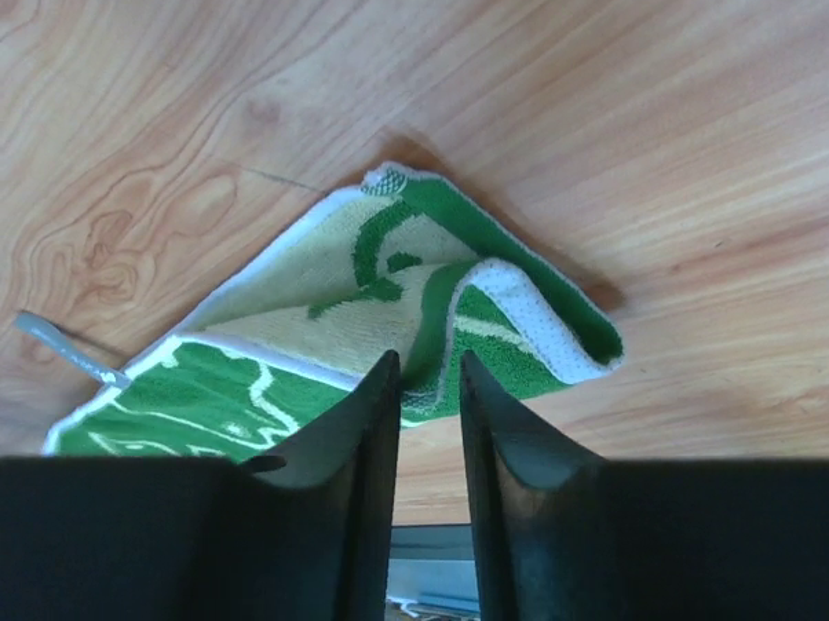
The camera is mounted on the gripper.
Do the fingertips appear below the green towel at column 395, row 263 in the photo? Yes.
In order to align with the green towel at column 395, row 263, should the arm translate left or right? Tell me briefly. Left.
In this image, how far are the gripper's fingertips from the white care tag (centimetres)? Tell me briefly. It's 24.0 cm.
